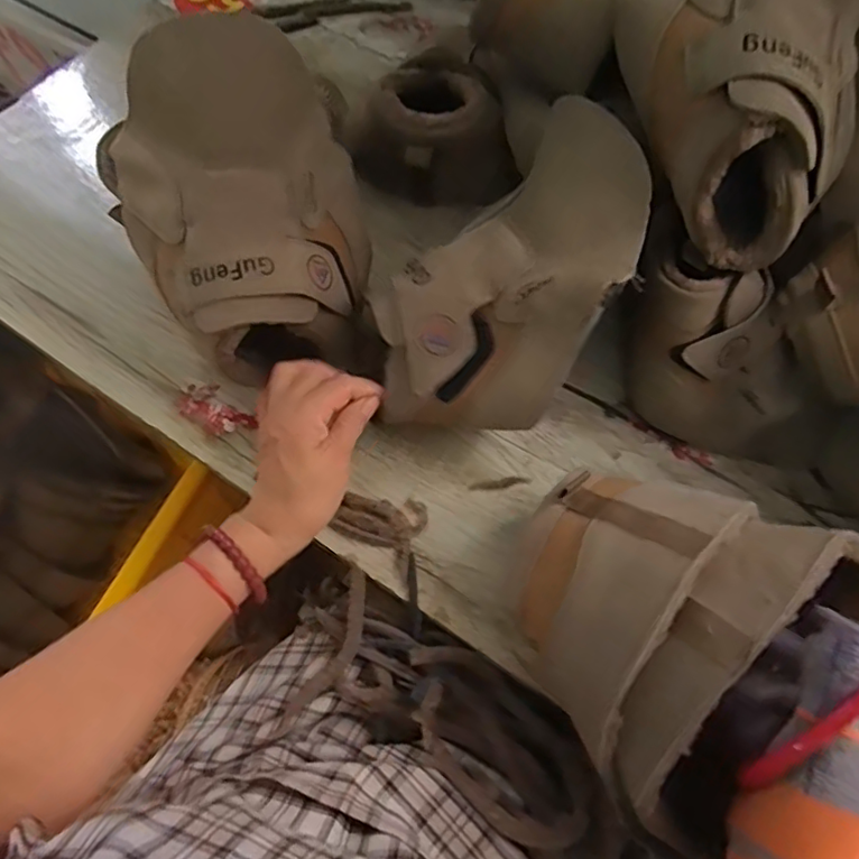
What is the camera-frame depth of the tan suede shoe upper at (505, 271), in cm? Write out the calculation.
Edges: (640, 148), (388, 423)
Actual size across the line of sight ≈ 26.1 cm
Apparent size = √((640 − 388)² + (423 − 148)²) = 373 px
Focal length ≈ 640 px
Distance = focal length × actual size / apparent size = 640 × 26.1 / 373 = 44.8 cm
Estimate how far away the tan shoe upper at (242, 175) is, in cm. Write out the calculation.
Edges: (154, 26), (265, 379)
Actual size across the line of sight ≈ 26.7 cm
Apparent size = √((265 − 154)² + (379 − 26)²) = 370 px
Distance = focal length × actual size / apparent size = 640 × 26.7 / 370 = 46.2 cm
